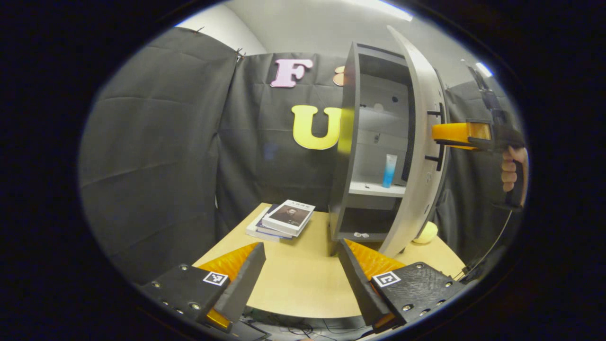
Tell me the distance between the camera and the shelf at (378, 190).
About 50.6 cm

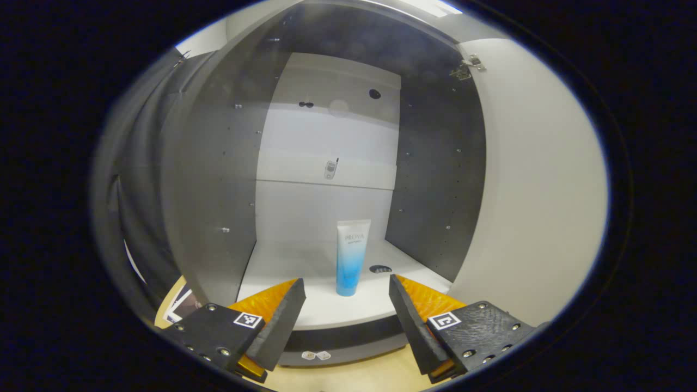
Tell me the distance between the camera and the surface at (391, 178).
About 51.8 cm

